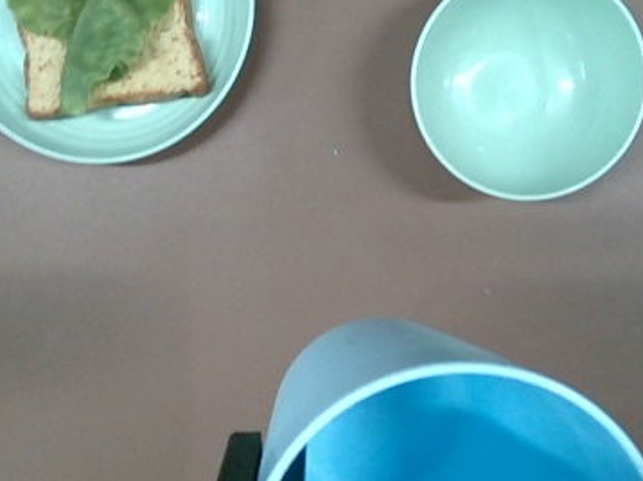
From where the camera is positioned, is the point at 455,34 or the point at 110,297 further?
the point at 110,297

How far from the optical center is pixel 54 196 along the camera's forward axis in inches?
18.13

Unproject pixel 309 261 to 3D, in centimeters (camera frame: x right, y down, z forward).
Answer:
(-0.8, 1.4, 46.2)

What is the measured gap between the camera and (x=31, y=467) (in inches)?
18.77

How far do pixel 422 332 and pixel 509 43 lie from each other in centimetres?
30.5

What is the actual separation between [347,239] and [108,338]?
17.5 centimetres

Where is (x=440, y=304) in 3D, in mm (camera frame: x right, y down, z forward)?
(79, 42, 463)

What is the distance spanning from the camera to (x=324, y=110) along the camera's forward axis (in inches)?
17.85

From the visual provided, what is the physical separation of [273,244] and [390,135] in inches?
4.13

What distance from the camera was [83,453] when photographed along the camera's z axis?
0.475m

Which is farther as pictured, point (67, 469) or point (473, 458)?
point (67, 469)

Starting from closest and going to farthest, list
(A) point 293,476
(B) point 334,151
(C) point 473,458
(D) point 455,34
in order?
1. (A) point 293,476
2. (C) point 473,458
3. (D) point 455,34
4. (B) point 334,151

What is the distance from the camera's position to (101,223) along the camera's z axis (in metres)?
0.462

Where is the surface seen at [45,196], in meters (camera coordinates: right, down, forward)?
(-0.184, -0.029, 0.461)

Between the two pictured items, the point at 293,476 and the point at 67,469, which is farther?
the point at 67,469

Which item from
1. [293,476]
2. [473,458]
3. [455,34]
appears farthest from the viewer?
[455,34]

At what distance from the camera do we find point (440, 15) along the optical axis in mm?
399

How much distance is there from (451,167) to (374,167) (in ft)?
0.227

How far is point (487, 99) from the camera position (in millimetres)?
443

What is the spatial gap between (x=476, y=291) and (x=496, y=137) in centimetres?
10.2

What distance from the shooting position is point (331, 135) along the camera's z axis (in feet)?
1.492

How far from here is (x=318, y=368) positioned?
6.54 inches

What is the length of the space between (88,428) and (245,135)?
0.743ft
